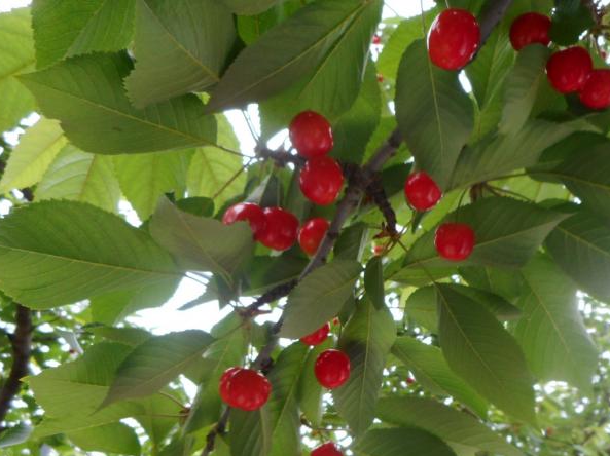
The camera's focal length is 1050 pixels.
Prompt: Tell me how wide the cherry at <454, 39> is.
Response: 2.0 centimeters

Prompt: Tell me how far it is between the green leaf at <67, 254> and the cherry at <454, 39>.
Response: 18.2 centimeters

